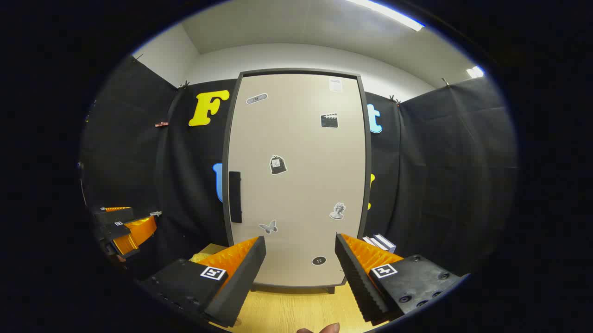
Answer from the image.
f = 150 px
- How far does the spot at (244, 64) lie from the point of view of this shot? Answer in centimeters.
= 88.8
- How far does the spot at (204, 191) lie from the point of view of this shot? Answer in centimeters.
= 80.0
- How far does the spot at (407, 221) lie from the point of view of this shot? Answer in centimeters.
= 77.7
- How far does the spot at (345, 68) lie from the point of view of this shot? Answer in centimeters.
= 113.0
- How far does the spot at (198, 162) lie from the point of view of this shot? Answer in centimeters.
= 78.9
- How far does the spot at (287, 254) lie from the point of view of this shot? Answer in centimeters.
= 36.0
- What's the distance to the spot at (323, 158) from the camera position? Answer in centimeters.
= 36.1
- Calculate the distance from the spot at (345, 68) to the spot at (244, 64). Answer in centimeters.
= 100.1
